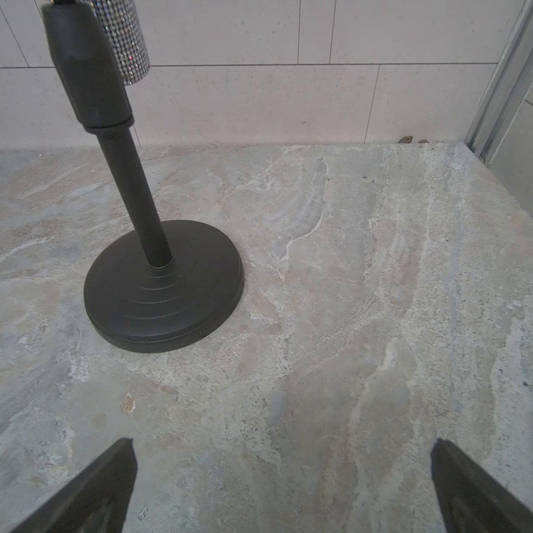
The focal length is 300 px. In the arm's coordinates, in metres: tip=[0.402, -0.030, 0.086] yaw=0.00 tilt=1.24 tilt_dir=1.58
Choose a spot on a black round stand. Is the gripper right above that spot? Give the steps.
Black round stand: pixel (163, 286)
Where the gripper would land: (282, 504)
Gap right in the image ~ -0.087 m
Gap up in the image ~ 0.119 m
Image right, in the arm's axes = (cos(yaw), sin(yaw)) = (cos(0.00), sin(0.00)) = (1.000, 0.000)
Image up, in the arm's axes = (-sin(yaw), cos(yaw)) = (0.000, 1.000)
Move = gap right * image right + gap up * image up = -0.087 * (1.000, 0.000) + 0.119 * (0.000, 1.000) = (-0.087, 0.119) m
Goal = tip + move = (0.402, -0.030) + (-0.087, 0.119) = (0.315, 0.089) m
Length of the move = sqrt((-0.087)**2 + 0.119**2) = 0.147 m
Lined up (within 0.02 m)? 0.147 >= 0.02, so no
